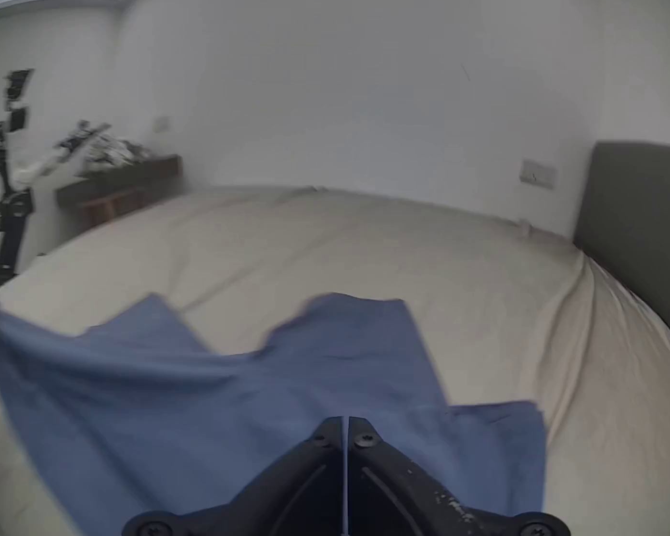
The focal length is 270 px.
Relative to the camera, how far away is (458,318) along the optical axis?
0.389 m

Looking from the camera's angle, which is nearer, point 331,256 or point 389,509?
point 389,509

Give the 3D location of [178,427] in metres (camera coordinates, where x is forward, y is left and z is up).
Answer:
(0.213, 0.161, -0.153)

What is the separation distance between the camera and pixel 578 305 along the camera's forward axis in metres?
0.425

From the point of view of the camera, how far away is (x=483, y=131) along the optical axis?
38.13 inches

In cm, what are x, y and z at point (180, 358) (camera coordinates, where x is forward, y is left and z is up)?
(30.0, 19.9, -10.8)

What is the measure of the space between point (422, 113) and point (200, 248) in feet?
3.329

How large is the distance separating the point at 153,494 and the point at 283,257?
48.8 cm

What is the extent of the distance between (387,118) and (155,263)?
1.053 m

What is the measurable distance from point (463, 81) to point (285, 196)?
91.7 cm

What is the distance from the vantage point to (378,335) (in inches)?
13.92

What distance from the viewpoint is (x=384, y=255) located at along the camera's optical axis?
59.7cm

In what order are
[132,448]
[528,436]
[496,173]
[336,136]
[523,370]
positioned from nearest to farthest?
[132,448] → [528,436] → [523,370] → [496,173] → [336,136]

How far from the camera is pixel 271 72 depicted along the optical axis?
114.6 cm

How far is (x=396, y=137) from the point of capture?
1110 mm

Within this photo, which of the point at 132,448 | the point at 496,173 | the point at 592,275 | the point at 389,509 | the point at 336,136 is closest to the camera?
the point at 389,509

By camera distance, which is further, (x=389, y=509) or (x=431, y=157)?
(x=431, y=157)

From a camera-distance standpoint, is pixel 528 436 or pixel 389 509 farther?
pixel 528 436

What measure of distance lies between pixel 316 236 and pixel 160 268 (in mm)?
387

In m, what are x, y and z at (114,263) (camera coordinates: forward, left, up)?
(0.565, 0.572, 0.029)

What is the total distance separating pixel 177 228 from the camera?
0.792 metres

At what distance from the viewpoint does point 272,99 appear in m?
1.205

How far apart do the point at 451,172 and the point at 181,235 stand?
1068 mm
